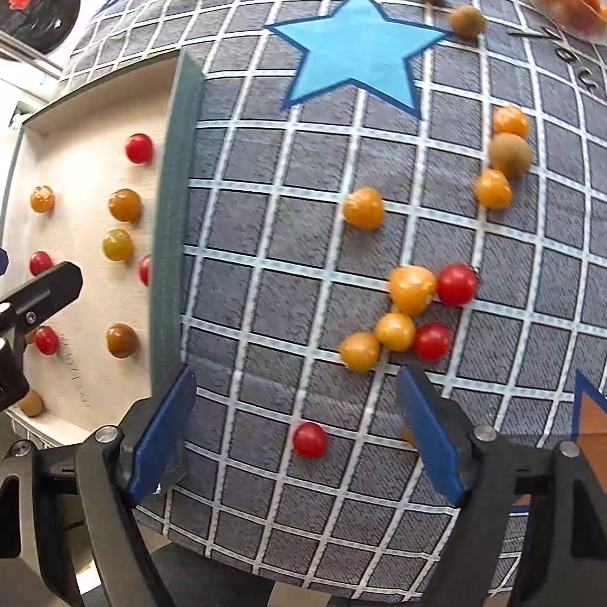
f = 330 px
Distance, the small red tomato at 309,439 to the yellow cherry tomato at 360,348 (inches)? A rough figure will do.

2 inches

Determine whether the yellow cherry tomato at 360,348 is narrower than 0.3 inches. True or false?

false

